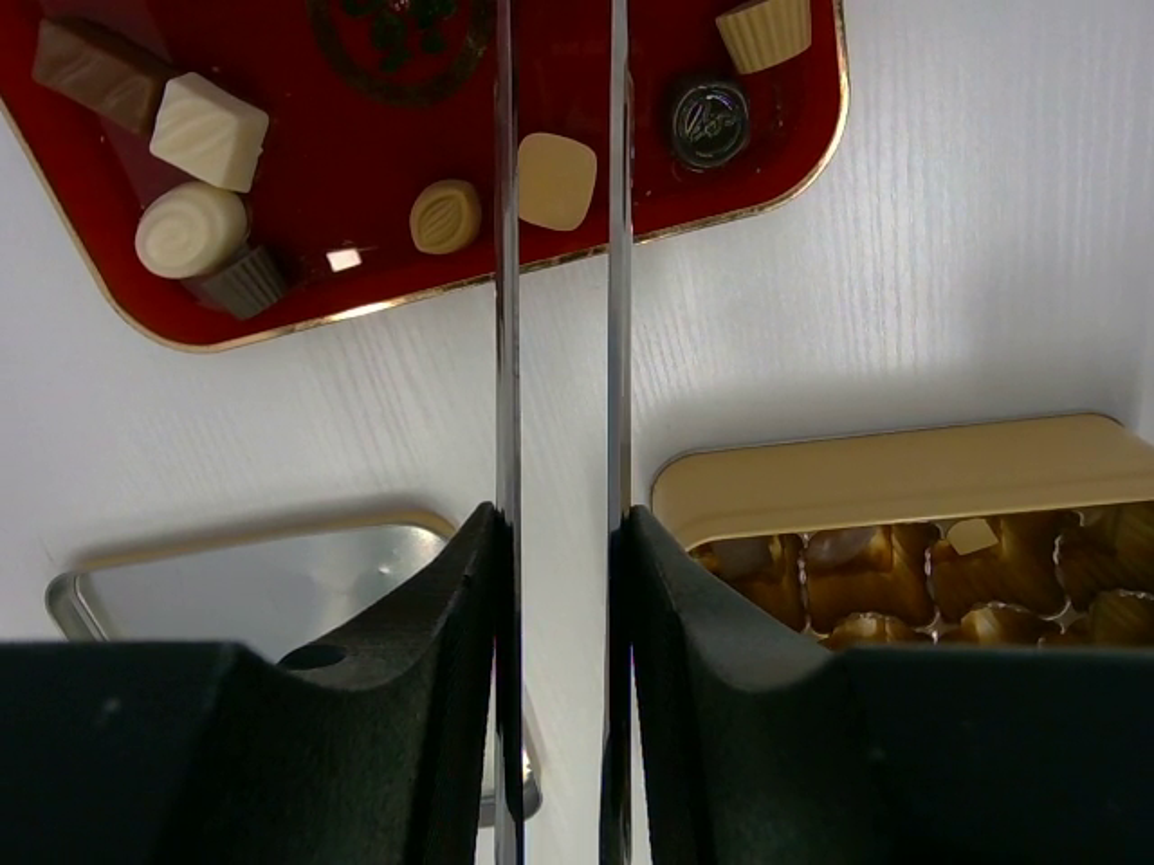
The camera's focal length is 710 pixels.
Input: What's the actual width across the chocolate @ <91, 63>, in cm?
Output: 2.3 centimeters
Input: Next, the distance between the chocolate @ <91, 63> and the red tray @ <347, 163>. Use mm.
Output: 73 millimeters
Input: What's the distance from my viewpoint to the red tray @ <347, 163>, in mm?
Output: 227 millimeters
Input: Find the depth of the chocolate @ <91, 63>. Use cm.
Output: 20.2 centimeters
